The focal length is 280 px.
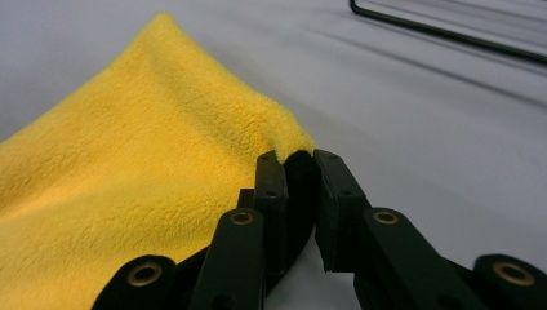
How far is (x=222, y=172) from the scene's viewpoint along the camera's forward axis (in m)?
0.138

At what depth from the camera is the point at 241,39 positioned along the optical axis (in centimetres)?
19.5

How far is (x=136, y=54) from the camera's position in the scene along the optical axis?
0.193 m

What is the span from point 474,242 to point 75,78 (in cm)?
26.9

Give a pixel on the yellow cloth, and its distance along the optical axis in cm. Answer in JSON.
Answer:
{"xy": [130, 194], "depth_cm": 13.7}

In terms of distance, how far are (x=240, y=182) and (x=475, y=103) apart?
122 mm

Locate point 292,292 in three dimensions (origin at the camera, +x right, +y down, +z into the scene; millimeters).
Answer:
(8, 56, 115)

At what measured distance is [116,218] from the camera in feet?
0.412

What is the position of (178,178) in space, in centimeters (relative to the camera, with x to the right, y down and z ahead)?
(-4.8, 1.2, 14.3)

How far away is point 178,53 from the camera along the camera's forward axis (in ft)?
0.580

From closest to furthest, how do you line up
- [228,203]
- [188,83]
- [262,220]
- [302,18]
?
1. [262,220]
2. [228,203]
3. [188,83]
4. [302,18]

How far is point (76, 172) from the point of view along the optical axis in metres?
0.160

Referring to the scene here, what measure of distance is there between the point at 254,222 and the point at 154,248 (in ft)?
0.222

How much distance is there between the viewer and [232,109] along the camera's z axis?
14.3 cm

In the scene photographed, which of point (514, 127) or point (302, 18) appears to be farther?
point (302, 18)

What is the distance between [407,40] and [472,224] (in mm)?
109

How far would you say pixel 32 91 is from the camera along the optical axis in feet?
0.708

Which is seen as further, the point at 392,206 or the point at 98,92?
the point at 98,92
